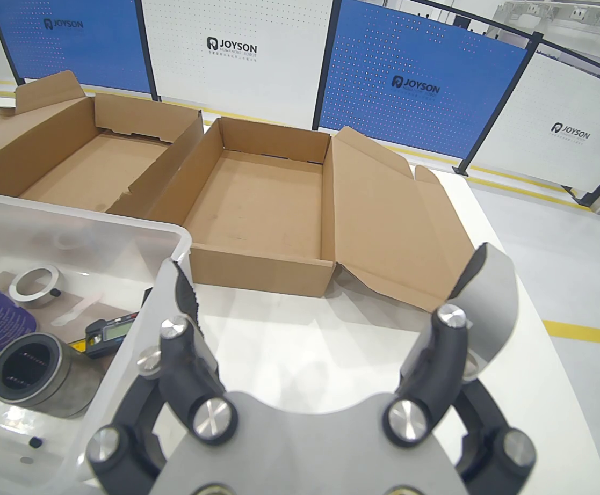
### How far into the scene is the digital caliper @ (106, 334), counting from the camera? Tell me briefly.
Estimated at 0.25m.

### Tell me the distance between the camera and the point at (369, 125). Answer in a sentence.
The camera is 2.26m from the point at (369, 125).

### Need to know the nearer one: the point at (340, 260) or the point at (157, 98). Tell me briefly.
Closer: the point at (340, 260)

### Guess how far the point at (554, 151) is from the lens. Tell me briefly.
Depth: 2.08m.

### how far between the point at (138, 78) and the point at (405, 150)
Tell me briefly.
Around 2.52m.

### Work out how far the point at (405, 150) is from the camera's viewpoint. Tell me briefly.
About 2.37m from the camera.

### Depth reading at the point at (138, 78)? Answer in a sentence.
The camera is 2.26m from the point at (138, 78).

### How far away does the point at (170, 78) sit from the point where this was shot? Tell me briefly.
About 2.23m from the camera.

